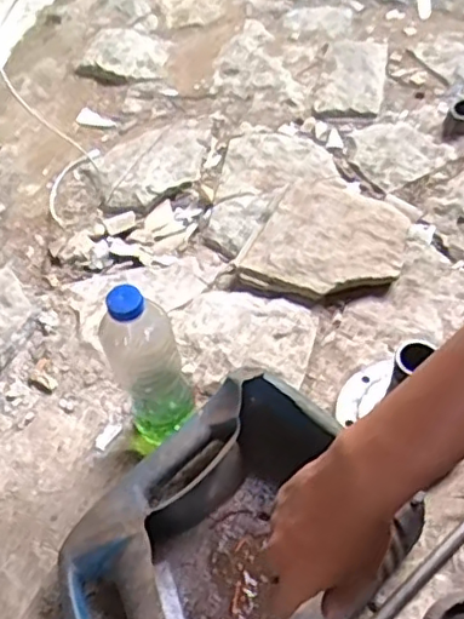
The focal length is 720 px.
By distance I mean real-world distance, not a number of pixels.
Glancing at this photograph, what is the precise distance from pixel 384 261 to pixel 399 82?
374 mm

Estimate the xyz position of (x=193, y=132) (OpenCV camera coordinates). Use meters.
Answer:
(-0.057, -0.260, 1.084)

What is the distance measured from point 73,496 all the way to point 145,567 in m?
0.159

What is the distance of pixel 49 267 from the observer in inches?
37.84

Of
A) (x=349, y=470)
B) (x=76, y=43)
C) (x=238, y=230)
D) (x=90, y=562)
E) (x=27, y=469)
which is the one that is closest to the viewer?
(x=349, y=470)

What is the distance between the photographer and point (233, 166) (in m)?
1.038

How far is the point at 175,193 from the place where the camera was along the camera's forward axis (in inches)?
40.14

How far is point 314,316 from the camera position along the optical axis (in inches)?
33.88

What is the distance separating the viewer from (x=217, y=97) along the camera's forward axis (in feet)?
3.682

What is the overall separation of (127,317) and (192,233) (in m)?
0.389

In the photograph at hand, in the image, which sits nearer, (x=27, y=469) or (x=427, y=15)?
(x=27, y=469)

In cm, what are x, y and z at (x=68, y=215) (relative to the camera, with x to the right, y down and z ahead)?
(-23.0, -13.2, 101.9)

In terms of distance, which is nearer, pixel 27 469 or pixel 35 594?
pixel 35 594

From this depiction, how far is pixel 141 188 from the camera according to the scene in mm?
1007

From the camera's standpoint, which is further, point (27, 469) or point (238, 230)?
point (238, 230)

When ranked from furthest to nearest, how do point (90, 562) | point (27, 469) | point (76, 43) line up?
point (76, 43) → point (27, 469) → point (90, 562)

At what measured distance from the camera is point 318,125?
1.058 metres

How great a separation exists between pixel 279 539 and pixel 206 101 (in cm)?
80.4

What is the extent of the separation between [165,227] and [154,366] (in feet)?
1.221

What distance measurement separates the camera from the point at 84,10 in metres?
1.251

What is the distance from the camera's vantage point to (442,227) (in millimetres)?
917

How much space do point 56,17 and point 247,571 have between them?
0.986 metres

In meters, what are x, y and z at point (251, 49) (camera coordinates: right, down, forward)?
(0.030, -0.410, 1.173)
